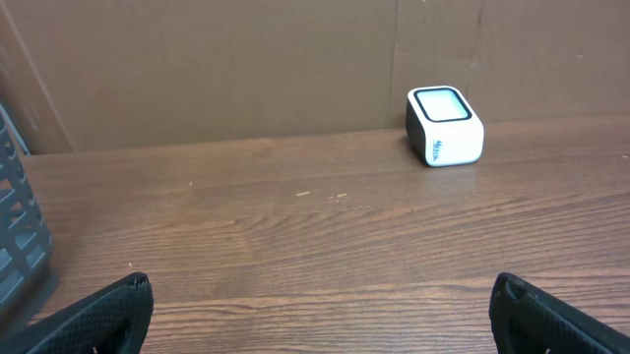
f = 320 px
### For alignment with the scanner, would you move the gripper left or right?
right

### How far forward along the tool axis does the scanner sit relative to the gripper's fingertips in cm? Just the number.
38

